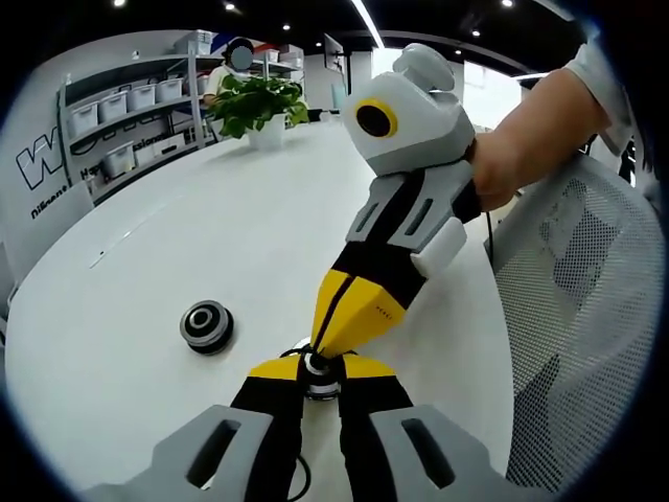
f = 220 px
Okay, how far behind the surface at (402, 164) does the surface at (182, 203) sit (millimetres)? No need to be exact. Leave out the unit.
238

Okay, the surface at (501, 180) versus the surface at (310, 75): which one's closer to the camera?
surface at (501, 180)

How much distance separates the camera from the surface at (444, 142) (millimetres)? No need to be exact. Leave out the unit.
96

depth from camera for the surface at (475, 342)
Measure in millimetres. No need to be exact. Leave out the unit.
141

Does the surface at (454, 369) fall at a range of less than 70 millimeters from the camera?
no

